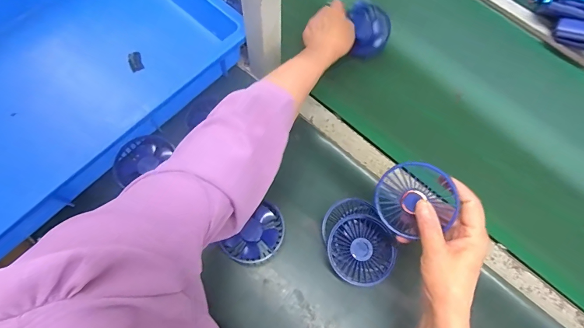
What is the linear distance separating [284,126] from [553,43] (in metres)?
0.56

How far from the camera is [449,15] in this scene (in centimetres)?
65.0

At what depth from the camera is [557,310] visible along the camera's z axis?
0.46 m

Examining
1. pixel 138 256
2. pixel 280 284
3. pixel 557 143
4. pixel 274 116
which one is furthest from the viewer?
pixel 557 143

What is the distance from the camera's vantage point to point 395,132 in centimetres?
70.1

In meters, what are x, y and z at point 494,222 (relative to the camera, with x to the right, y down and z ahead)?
(0.393, 0.113, 0.664)

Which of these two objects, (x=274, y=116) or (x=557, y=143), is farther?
(x=557, y=143)

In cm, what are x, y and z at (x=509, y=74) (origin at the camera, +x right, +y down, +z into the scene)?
(41.3, -17.1, 65.0)

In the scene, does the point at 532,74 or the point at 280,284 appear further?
the point at 532,74

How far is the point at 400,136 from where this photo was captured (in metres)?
0.70

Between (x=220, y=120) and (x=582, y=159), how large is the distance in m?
0.64

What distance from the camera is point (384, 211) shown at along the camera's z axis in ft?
1.30

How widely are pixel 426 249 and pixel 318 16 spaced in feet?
1.24

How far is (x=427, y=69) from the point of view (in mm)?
676

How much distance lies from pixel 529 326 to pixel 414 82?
0.45 metres

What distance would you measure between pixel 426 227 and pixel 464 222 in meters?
0.04

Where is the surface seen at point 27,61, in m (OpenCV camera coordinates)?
(-0.457, -0.178, 0.593)

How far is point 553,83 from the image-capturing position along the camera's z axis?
62.5 cm

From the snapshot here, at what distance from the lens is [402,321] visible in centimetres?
45.3

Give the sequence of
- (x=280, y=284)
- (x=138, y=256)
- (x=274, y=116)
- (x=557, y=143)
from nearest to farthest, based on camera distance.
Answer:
(x=138, y=256)
(x=274, y=116)
(x=280, y=284)
(x=557, y=143)

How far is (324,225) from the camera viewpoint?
0.47 meters

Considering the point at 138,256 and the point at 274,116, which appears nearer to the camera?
the point at 138,256

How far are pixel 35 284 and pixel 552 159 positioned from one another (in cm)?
76.1
